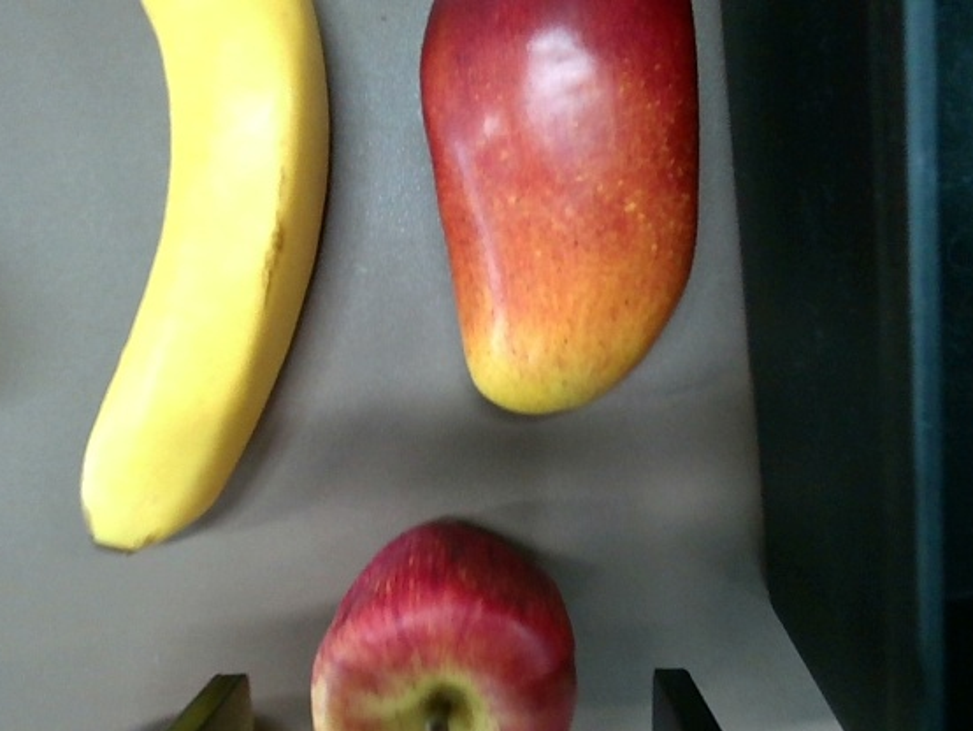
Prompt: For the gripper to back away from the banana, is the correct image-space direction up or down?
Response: down

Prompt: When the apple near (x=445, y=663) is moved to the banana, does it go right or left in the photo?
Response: left

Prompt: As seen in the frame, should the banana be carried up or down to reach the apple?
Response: down

